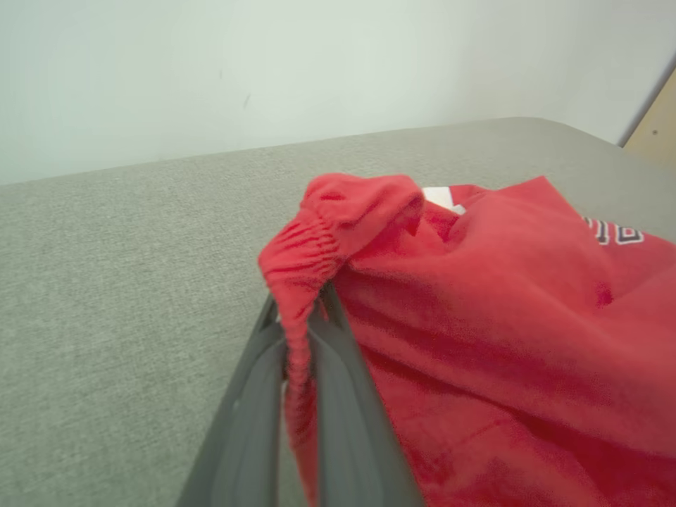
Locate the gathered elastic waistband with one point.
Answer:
(302, 242)

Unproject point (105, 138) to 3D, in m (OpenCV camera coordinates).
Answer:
(-0.281, -0.141, 0.383)

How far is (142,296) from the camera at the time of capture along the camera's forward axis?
6.38 inches

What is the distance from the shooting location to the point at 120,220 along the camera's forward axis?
20.7 centimetres

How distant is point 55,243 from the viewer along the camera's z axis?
0.181m

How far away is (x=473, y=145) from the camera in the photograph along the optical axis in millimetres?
429

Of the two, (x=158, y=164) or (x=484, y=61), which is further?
(x=484, y=61)

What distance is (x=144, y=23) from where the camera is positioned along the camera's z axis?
34.7 cm

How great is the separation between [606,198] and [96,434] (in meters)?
0.447

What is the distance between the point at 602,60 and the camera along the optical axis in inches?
33.20

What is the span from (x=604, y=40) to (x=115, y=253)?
3.454 ft

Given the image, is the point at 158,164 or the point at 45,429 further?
the point at 158,164

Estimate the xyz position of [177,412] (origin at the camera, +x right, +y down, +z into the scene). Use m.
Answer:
(-0.063, 0.063, 0.124)

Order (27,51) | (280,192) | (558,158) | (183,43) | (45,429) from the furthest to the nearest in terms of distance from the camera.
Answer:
1. (558,158)
2. (183,43)
3. (27,51)
4. (280,192)
5. (45,429)

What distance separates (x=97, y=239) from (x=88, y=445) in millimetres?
125

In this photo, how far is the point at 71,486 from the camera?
0.324ft

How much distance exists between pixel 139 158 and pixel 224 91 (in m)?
0.141

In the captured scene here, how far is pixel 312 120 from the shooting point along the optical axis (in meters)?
0.530
